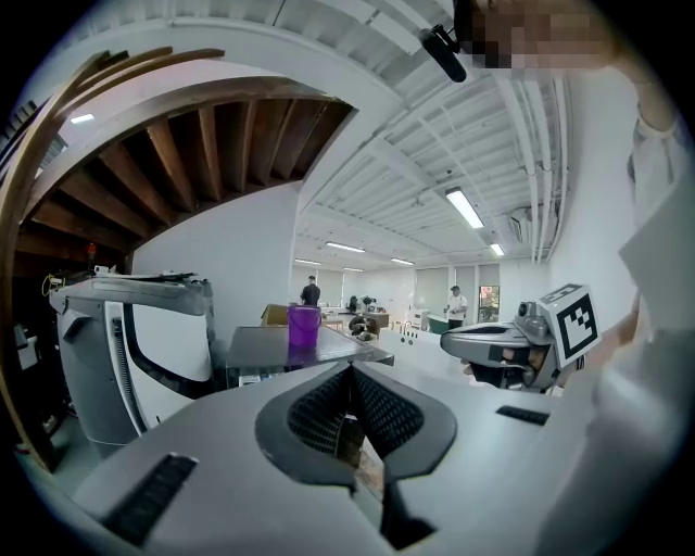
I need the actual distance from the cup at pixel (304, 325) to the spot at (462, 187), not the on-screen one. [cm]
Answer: Roughly 249.3 centimeters in a straight line.
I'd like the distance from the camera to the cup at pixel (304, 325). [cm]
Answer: Estimated at 71.0 centimeters.
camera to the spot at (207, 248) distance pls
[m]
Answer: Around 1.390 meters.
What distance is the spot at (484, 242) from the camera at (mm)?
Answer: Maybe 3056 millimeters.
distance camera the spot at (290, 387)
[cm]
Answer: It's about 7.0 centimeters away.
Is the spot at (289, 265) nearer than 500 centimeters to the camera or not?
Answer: Yep.
